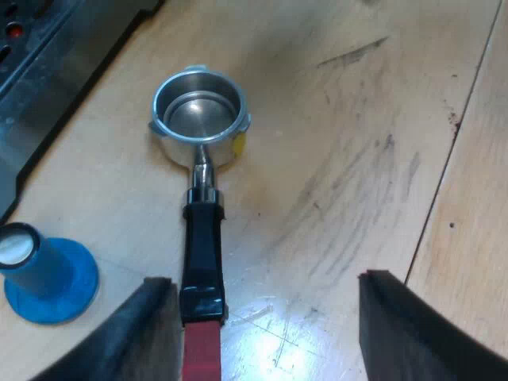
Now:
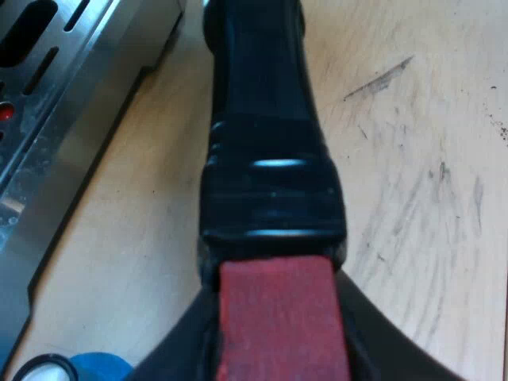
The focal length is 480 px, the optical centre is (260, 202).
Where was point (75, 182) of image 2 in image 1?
[67, 99]
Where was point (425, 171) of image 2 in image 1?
[373, 139]
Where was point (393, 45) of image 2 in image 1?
[374, 24]
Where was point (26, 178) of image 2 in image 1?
[25, 89]
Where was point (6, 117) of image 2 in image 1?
[16, 35]
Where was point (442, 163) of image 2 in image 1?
[390, 135]
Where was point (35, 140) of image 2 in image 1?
[36, 58]
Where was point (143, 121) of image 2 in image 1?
[137, 57]
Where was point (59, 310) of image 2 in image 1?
[41, 203]
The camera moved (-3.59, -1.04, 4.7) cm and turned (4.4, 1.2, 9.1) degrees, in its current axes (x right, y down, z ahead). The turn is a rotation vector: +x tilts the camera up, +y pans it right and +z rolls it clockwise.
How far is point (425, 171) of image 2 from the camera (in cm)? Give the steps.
Same point in image 1: (373, 139)
Lens distortion: small
Corrected for the turn = (373, 139) rotated by (-4.4, -1.2, -9.1) degrees = (353, 160)
Disparity in x = 353 - 425 = -72 px
Pixels from centre = 353 - 260 = 93 px
Depth = (focal length * move right - pixels from centre * move ahead) / disparity = (480 * (-3.59) - 93 * 4.7) / (-72) = (-1723.2 - 437.1) / (-72) = -2160.3 / (-72) = 30.0 cm
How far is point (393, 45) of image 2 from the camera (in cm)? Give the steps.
Same point in image 1: (374, 24)
Lens distortion: small
Corrected for the turn = (374, 24) rotated by (-4.4, -1.2, -9.1) degrees = (335, 51)
Disparity in x = 335 - 393 = -58 px
Pixels from centre = 335 - 260 = 75 px
Depth = (focal length * move right - pixels from centre * move ahead) / disparity = (480 * (-3.59) - 75 * 4.7) / (-58) = (-1723.2 - 352.5) / (-58) = -2075.7 / (-58) = 35.8 cm
